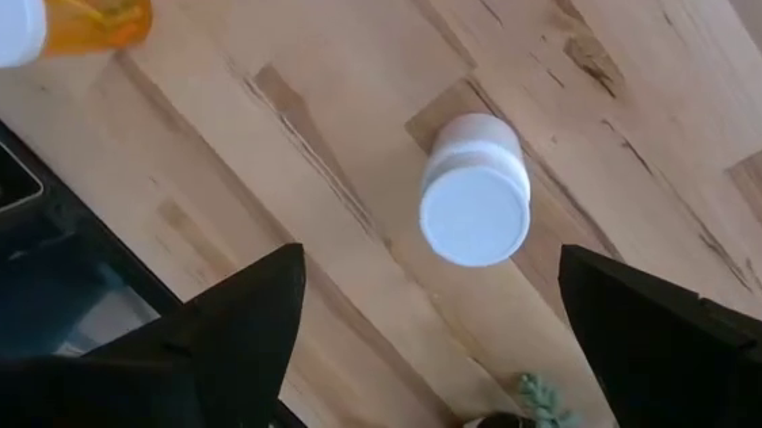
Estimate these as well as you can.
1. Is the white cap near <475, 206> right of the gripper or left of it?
The answer is right.
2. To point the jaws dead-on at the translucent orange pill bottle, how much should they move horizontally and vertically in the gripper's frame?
Just 13.6 cm to the left and 6.2 cm up.
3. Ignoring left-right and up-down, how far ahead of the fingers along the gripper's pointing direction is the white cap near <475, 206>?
Approx. 3.4 cm.
